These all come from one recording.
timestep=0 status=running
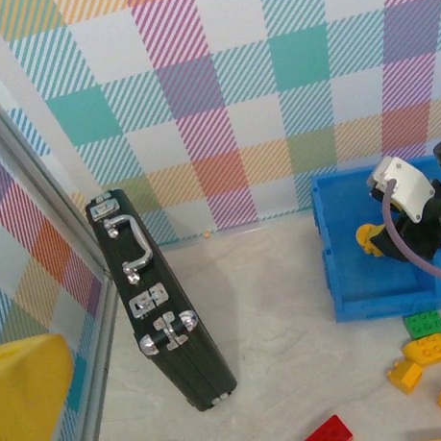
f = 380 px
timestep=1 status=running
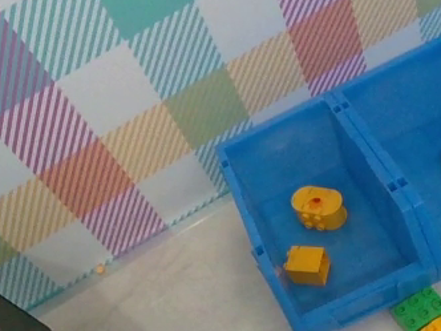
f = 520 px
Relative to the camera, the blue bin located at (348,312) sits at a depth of five hundred twenty-one millimetres.
